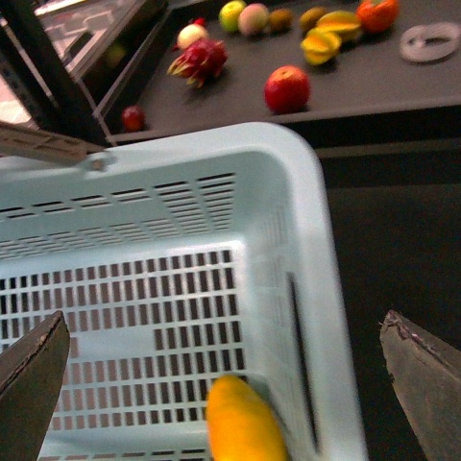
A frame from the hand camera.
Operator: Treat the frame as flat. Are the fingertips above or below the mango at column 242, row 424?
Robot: In the frame, the fingertips are above the mango at column 242, row 424.
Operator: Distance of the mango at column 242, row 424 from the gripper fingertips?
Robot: Something like 0.238 m.
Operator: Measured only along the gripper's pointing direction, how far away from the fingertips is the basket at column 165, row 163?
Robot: Looks like 0.131 m.
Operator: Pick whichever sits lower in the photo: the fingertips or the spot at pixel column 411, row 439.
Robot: In the photo, the spot at pixel column 411, row 439 appears lower than the fingertips.
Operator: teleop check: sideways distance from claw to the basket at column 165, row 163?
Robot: Close to 0.019 m left.
